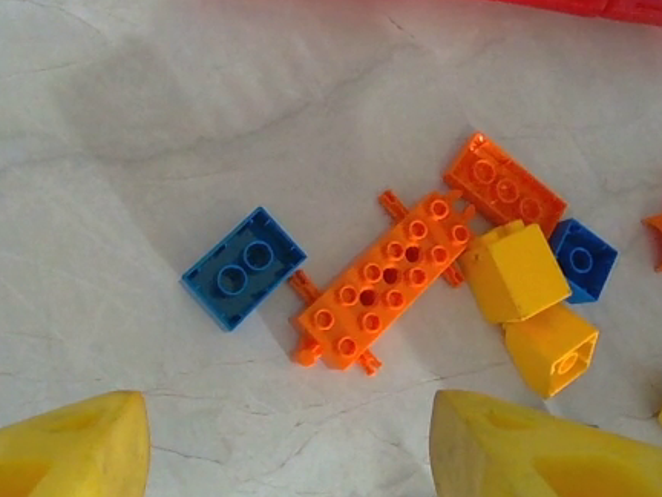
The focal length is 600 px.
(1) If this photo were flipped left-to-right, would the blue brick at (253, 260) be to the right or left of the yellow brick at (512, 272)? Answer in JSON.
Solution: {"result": "right"}
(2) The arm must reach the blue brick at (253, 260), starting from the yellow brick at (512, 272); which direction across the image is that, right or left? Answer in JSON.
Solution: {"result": "left"}
